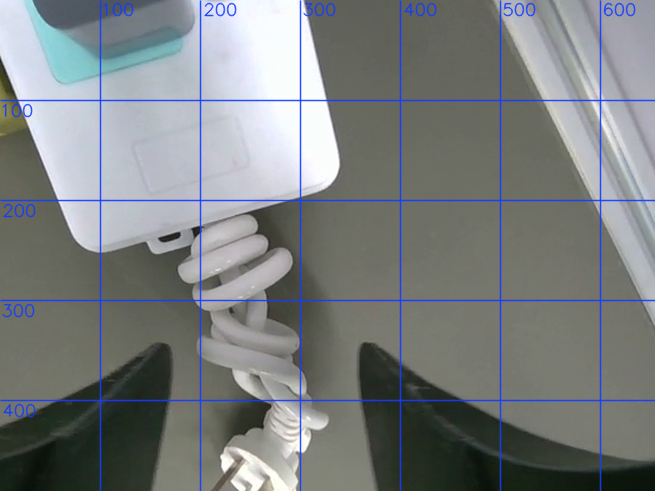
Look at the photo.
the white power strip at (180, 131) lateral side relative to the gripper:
left
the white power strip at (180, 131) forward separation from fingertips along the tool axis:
40 millimetres
